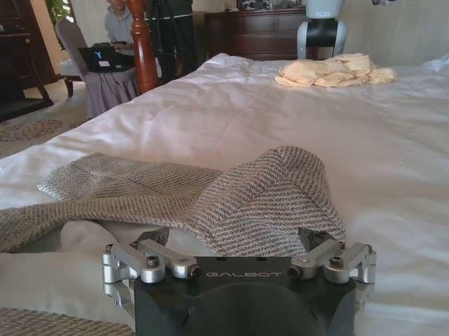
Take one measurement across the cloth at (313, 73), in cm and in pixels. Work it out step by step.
Real size ≈ 38.8 cm
Opposite edges: (275, 77), (375, 67)
Apparent size = sqrt((375 - 275)^2 + (77 - 67)^2) = 100 px
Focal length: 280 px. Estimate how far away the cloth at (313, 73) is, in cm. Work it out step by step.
Distance from the camera = focal length * real size / apparent size = 280 * 38.8 / 100 = 108.6 cm
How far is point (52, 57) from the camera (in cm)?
452.9
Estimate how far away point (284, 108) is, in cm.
75.9
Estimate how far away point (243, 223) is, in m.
0.256
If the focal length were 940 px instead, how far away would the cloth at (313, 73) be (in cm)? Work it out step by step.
Distance from the camera = focal length * real size / apparent size = 940 * 38.8 / 100 = 364.7 cm
